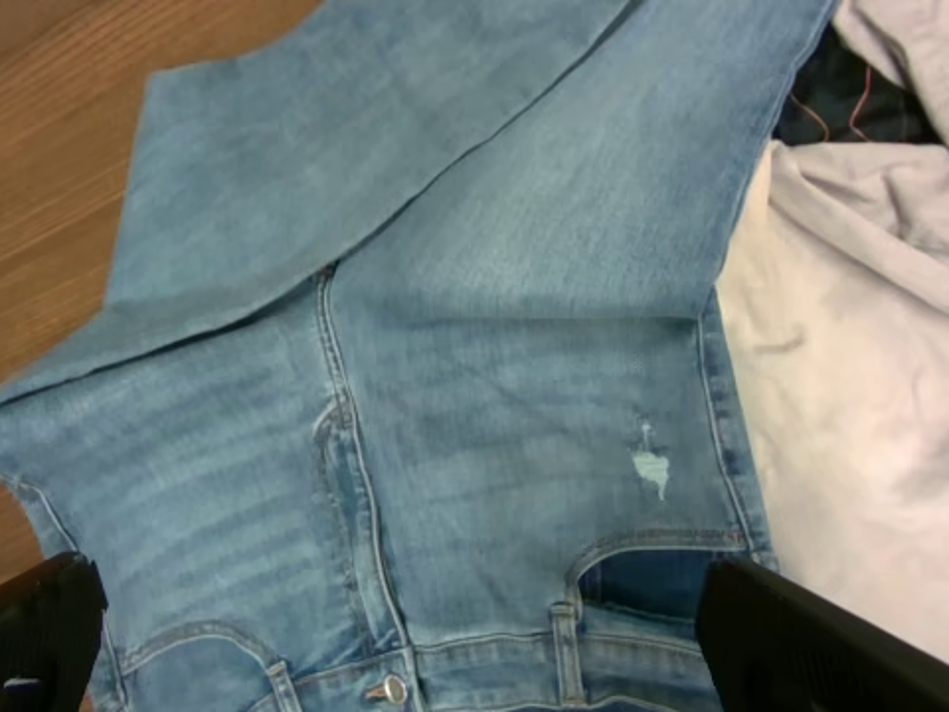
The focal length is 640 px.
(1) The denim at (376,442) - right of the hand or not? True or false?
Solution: false
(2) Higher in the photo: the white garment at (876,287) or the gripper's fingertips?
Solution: The white garment at (876,287) is higher in the photo.
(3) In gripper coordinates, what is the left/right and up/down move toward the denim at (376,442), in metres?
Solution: It's 0.016 metres left and 0.140 metres down in the gripper's frame.
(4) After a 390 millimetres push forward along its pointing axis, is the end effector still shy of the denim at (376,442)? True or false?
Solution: false
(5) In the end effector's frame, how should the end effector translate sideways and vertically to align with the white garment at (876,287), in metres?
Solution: Go 0.235 metres right and 0.030 metres down.
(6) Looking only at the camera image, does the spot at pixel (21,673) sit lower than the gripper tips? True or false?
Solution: True.
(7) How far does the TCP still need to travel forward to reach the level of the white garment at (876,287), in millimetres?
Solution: Approx. 231 millimetres.
